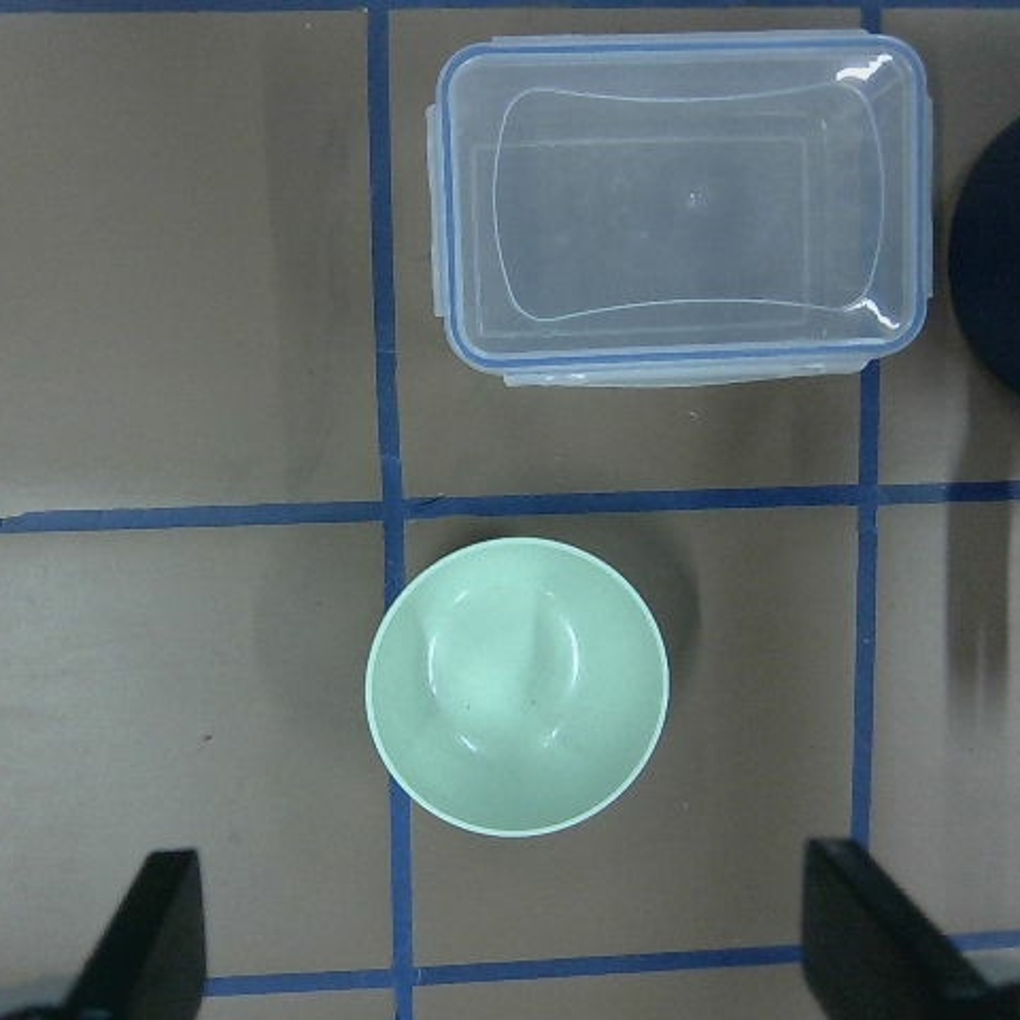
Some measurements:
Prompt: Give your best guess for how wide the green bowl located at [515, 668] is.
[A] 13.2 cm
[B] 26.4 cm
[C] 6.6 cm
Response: A

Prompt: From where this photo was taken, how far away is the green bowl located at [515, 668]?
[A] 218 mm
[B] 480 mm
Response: B

